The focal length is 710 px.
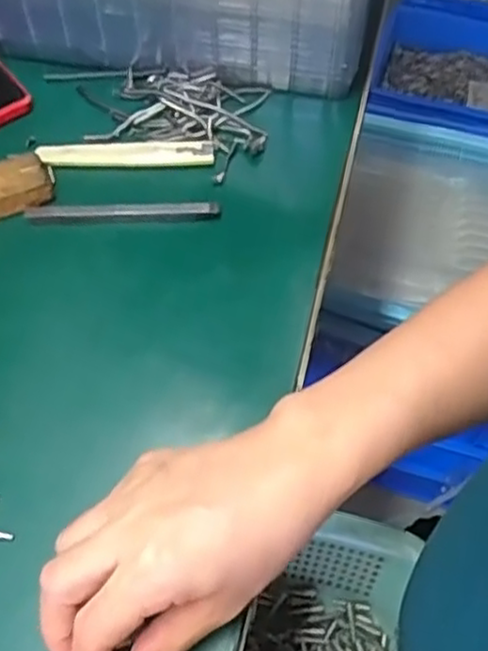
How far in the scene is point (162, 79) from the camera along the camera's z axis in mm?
518

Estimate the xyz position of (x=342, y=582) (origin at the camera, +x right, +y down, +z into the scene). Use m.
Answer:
(0.065, 0.171, 0.475)

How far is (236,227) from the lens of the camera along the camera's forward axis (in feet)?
1.507

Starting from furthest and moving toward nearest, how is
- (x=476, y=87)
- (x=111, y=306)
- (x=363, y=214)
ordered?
(x=476, y=87)
(x=363, y=214)
(x=111, y=306)

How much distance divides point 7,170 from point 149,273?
4.58 inches

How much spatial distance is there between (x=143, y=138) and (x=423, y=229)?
0.413 metres

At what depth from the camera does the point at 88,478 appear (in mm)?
365

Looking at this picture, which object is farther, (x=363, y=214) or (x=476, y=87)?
(x=476, y=87)

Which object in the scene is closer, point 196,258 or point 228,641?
point 228,641

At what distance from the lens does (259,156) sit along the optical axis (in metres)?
0.497

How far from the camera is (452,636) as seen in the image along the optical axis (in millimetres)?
218

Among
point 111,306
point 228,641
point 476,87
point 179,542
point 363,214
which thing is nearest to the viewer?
point 179,542

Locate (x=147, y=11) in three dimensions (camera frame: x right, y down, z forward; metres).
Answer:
(-0.066, -0.215, 0.490)

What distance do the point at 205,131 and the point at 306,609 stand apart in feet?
1.083

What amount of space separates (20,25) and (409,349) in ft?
1.226

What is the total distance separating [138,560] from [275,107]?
0.355 meters

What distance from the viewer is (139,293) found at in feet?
1.408

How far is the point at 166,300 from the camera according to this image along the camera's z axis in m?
0.424

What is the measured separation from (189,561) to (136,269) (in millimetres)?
209

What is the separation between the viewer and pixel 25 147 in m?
0.494

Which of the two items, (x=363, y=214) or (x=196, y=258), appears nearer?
(x=196, y=258)

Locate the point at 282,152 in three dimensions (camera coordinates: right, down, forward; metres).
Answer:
(0.027, -0.121, 0.502)

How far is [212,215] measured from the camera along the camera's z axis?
45.9 cm
